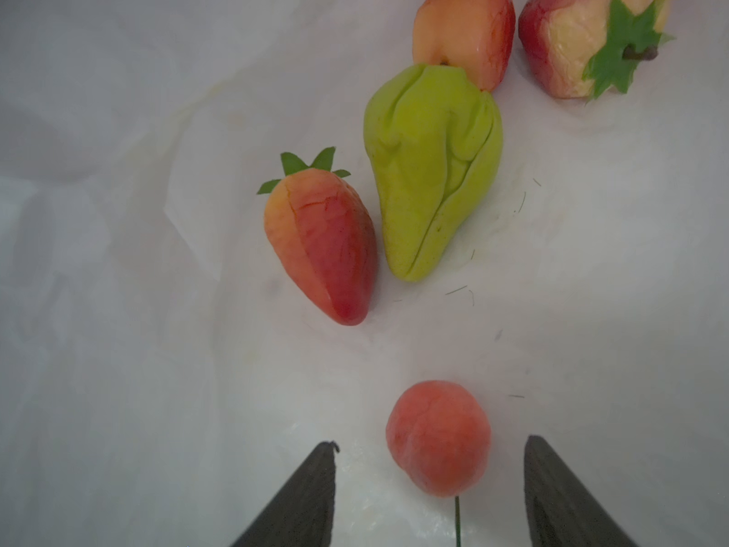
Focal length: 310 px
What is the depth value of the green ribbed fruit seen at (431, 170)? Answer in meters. I'd estimate 0.129 m.
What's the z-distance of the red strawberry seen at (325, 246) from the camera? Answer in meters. Roughly 0.137 m from the viewpoint.
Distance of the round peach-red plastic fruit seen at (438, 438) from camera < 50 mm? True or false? False.
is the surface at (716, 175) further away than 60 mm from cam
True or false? True.
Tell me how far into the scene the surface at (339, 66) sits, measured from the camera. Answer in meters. About 0.251 m from the camera.
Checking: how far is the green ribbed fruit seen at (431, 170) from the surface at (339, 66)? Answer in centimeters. My estimate is 17.3 cm.
